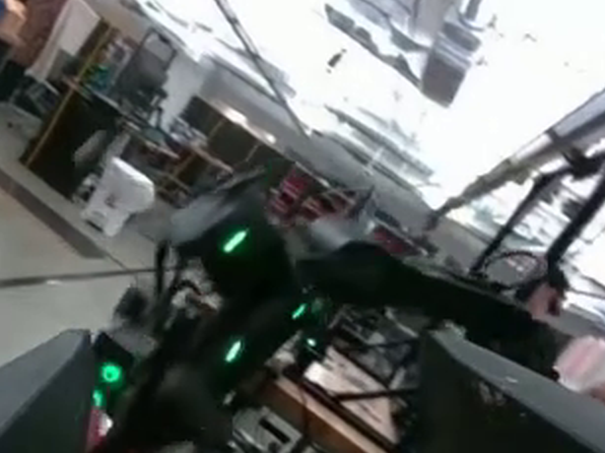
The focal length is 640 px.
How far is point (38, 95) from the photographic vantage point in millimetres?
5758

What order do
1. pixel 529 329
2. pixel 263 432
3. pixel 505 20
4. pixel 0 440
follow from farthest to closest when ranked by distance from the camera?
pixel 505 20, pixel 263 432, pixel 529 329, pixel 0 440

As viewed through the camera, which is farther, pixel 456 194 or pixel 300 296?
pixel 456 194

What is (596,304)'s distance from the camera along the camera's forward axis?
5.070 meters

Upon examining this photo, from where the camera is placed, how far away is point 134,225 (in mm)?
5962

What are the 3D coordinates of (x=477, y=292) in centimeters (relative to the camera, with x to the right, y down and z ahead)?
(14.5, 5.6, 56.6)

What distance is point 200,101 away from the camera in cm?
547.0

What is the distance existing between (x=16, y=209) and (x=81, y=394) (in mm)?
5004

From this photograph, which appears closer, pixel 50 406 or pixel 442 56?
pixel 50 406

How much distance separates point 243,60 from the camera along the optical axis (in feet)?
17.690

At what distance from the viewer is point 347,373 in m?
2.051

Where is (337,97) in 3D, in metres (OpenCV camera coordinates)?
(0.263, -1.047, 5.349)

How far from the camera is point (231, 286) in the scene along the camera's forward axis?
46.2 cm

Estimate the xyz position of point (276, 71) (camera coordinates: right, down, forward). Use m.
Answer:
(-0.233, -1.276, 5.363)

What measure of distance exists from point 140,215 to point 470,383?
19.607 feet

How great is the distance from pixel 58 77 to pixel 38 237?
5.878 feet

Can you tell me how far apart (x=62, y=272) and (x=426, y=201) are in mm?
2881

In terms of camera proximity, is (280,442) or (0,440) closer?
(0,440)

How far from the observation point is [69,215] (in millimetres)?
5278

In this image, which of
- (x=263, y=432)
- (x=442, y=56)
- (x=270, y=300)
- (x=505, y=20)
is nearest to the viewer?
(x=270, y=300)

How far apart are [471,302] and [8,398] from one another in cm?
52.3

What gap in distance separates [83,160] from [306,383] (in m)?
4.272

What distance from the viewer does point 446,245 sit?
5268 millimetres
